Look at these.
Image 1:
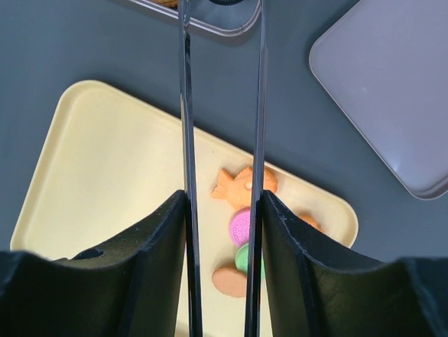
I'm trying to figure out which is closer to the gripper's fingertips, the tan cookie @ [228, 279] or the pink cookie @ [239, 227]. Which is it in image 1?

pink cookie

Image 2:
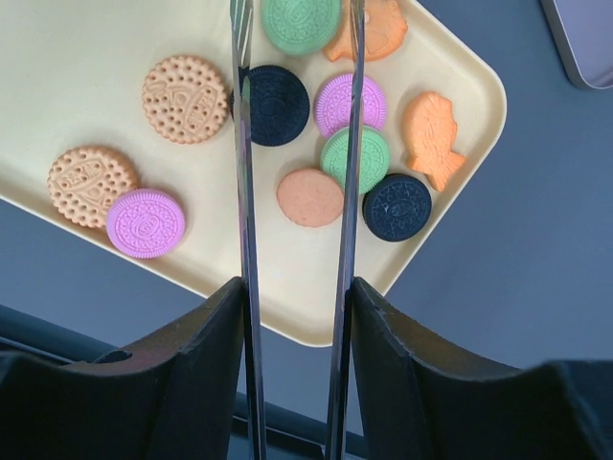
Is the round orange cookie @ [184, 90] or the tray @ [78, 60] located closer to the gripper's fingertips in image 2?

round orange cookie

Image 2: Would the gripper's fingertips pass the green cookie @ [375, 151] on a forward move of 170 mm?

yes

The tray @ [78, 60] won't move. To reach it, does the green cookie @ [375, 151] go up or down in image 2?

up

